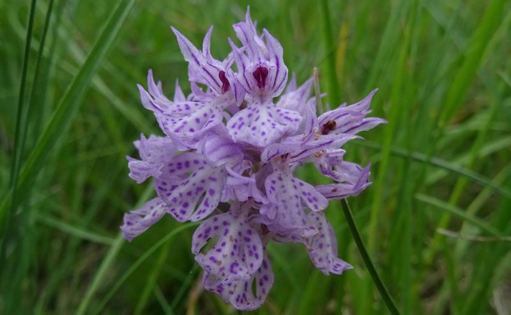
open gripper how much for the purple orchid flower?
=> 33 millimeters
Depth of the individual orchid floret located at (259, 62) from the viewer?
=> 93 millimeters
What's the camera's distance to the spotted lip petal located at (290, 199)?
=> 88 millimeters
